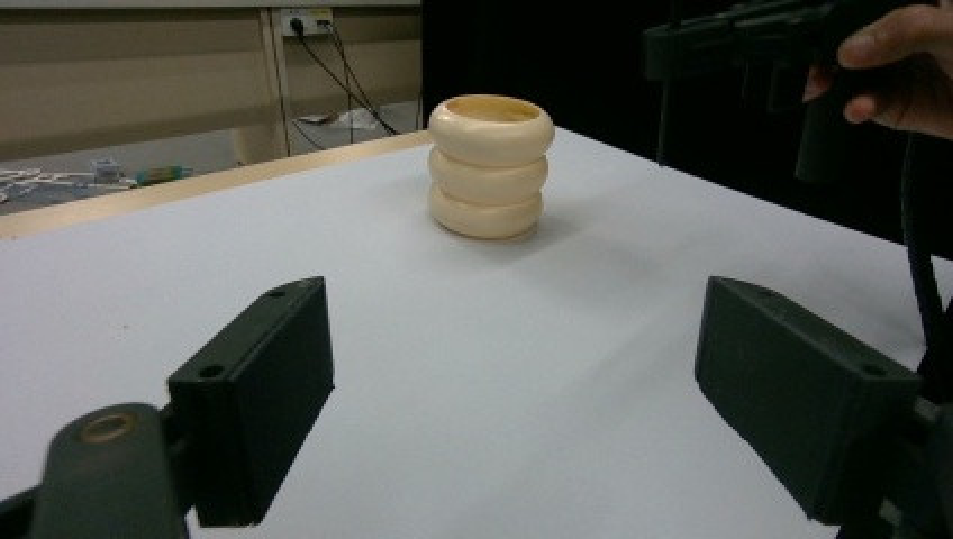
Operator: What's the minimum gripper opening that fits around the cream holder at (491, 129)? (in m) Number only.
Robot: 0.096
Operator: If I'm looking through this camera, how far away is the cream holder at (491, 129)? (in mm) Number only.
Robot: 362
